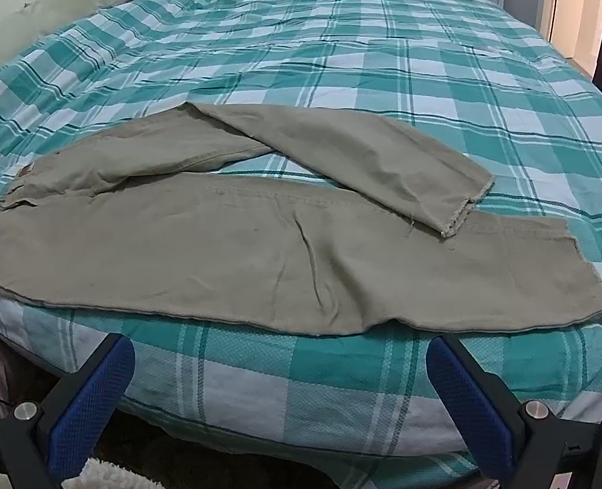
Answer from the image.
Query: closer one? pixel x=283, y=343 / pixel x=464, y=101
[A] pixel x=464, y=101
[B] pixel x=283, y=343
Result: B
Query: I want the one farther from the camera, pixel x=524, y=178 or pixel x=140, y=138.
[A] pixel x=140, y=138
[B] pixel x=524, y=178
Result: A
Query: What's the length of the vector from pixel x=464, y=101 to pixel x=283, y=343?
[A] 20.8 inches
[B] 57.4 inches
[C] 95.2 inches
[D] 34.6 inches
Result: A
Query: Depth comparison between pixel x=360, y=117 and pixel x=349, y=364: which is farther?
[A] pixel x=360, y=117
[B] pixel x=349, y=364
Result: A
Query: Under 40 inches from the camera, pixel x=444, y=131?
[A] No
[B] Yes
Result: B
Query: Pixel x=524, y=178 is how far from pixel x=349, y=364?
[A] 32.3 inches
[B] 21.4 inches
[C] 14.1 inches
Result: C
